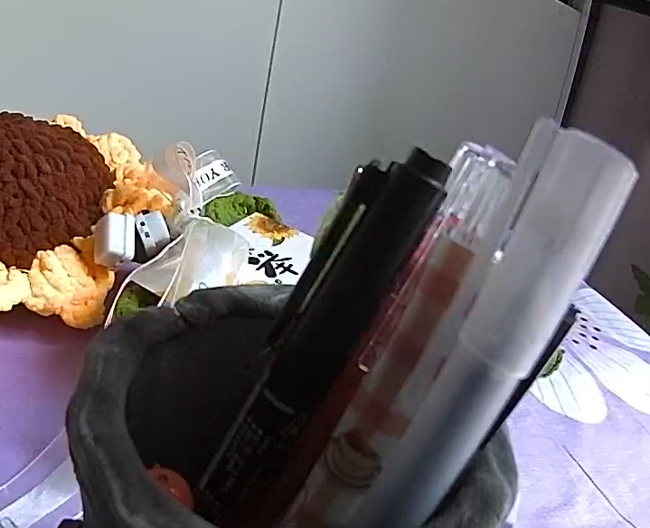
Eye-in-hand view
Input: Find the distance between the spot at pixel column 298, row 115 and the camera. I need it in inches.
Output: 27.7
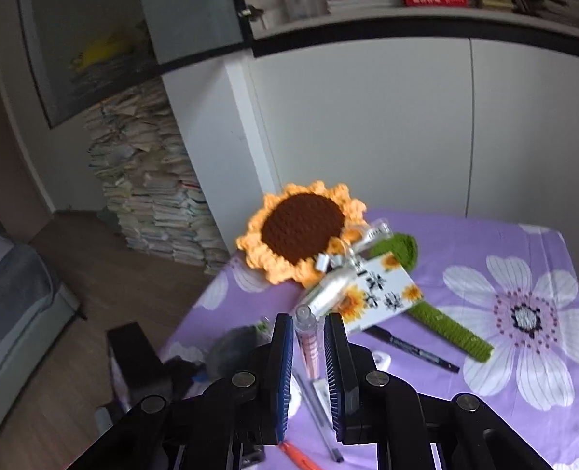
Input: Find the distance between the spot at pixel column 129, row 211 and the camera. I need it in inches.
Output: 57.3
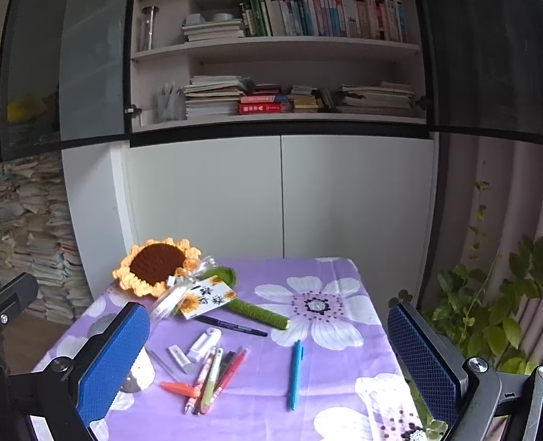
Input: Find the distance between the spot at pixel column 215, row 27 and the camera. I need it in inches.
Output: 30.6
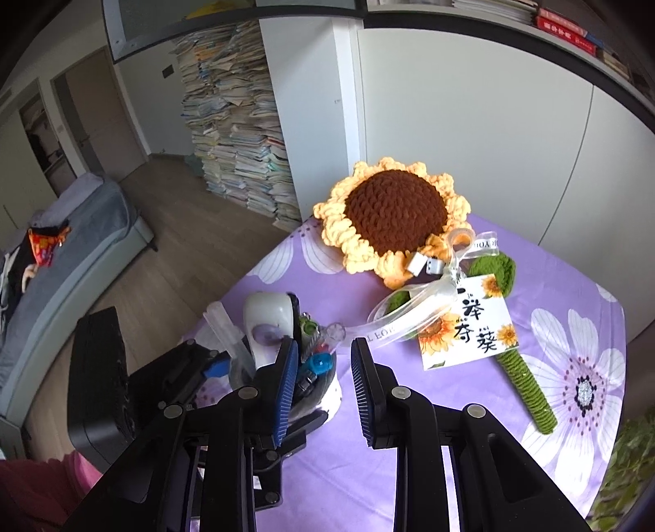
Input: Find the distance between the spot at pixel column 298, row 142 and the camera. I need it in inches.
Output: 26.4
